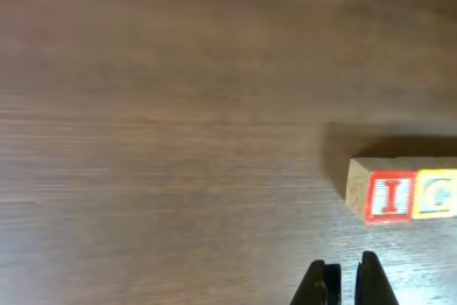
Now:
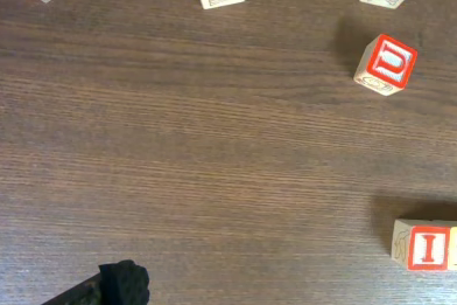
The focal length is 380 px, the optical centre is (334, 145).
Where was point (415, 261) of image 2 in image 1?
[374, 211]
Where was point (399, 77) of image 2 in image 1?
out of view
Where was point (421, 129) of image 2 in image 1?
[385, 43]
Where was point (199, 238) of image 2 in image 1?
[92, 197]
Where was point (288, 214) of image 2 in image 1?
[212, 159]
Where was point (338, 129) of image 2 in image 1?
[275, 43]
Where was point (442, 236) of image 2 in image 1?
[407, 181]
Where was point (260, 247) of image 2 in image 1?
[178, 202]
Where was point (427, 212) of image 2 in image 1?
[388, 148]
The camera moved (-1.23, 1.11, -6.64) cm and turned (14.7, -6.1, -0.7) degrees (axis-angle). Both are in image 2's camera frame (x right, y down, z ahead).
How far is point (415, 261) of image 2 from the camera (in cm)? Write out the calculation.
In image 1: (374, 211)
Lens distortion: small
Corrected for the turn = (374, 211) rotated by (-14.7, 6.1, 0.7) degrees = (419, 322)
Parallax in y = 322 - 261 = 61 px
Pixels from centre = 322 - 145 = 177 px
Depth = (focal length × move down - pixels from centre × move ahead) / parallax = (380 × 1.11 - 177 × (-6.64)) / 61 = (421.8 - (-1175.28)) / 61 = 1597.08 / 61 = 26.2 cm
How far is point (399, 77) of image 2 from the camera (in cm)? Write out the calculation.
In image 1: out of view, so can't triangulate
Estimated depth ≈ 25.9 cm
